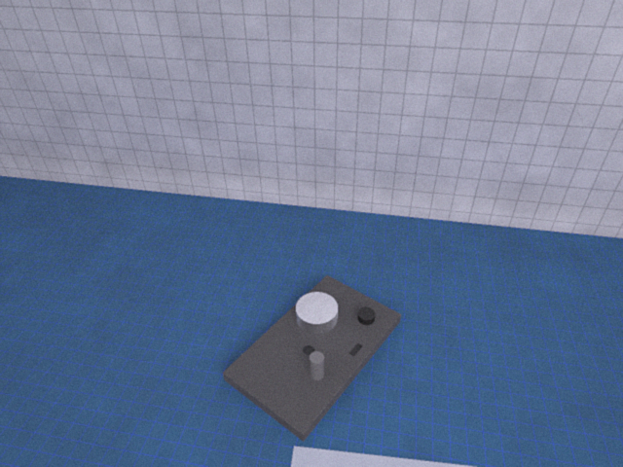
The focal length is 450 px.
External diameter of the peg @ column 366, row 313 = 0.017 m
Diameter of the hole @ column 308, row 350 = 0.010 m
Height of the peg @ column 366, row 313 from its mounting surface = 0.007 m
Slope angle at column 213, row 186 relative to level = 90 degrees
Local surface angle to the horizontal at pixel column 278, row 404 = 0 degrees
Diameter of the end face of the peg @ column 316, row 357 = 0.012 m
